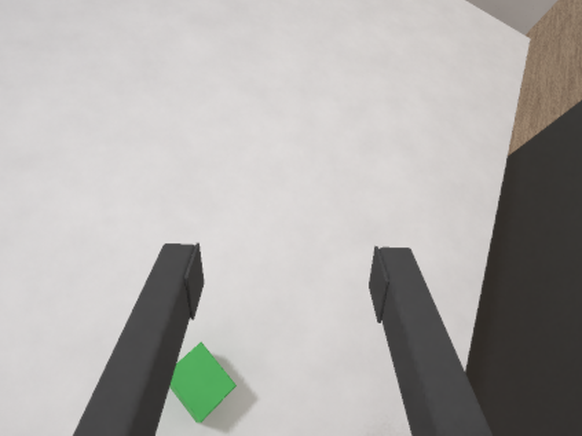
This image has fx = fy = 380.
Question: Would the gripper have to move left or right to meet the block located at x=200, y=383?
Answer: left

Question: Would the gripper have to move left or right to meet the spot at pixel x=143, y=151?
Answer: left

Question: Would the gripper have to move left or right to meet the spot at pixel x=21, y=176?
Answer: left

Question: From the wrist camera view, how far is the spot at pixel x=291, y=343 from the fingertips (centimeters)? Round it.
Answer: roughly 34 cm

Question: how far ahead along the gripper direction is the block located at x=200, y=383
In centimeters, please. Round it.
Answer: Around 11 cm forward.

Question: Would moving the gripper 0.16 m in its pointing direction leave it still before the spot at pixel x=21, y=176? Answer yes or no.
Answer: yes

